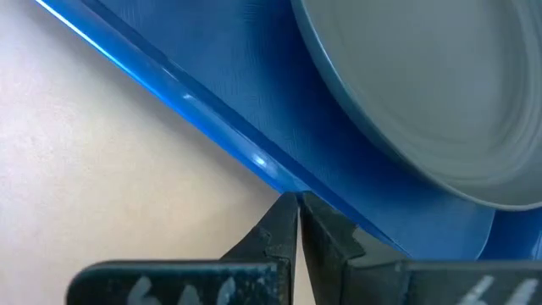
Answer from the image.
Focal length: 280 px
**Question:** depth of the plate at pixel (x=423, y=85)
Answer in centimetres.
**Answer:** Measured from the camera, the plate at pixel (x=423, y=85) is 17.6 centimetres away.

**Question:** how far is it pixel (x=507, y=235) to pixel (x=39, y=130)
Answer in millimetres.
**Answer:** The distance separating pixel (x=507, y=235) and pixel (x=39, y=130) is roughly 271 millimetres.

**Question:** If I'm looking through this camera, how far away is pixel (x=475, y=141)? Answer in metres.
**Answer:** From the lens, pixel (x=475, y=141) is about 0.181 metres away.

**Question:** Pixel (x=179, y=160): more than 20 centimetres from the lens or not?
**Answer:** no

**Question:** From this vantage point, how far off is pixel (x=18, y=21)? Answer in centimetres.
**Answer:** Pixel (x=18, y=21) is at a depth of 11.6 centimetres.

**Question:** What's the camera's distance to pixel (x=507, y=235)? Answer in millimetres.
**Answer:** Seen from the camera, pixel (x=507, y=235) lies at a depth of 181 millimetres.

